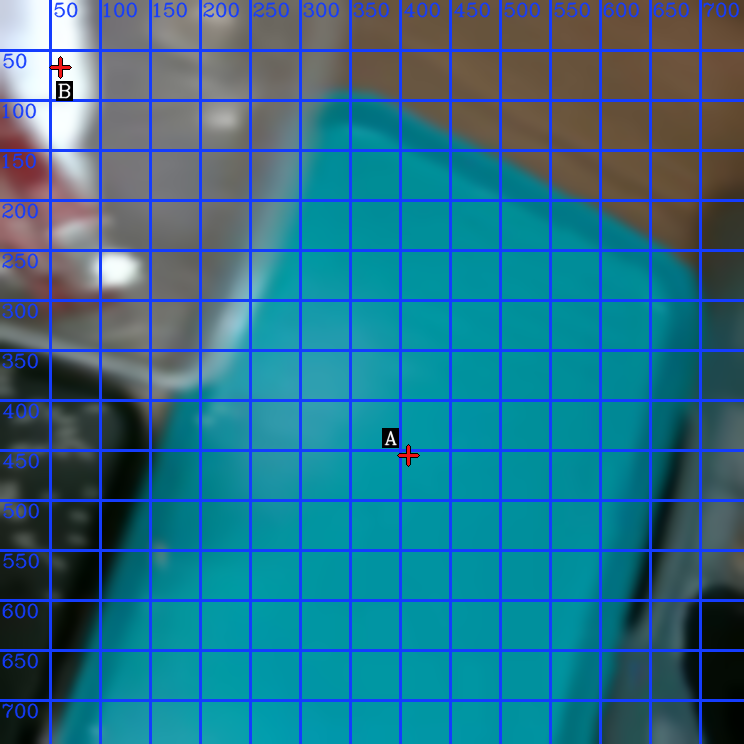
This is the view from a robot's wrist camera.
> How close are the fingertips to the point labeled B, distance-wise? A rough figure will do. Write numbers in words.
Thirteen inches
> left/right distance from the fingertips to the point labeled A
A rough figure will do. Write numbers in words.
One inch right
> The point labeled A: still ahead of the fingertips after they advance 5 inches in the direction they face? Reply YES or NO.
YES
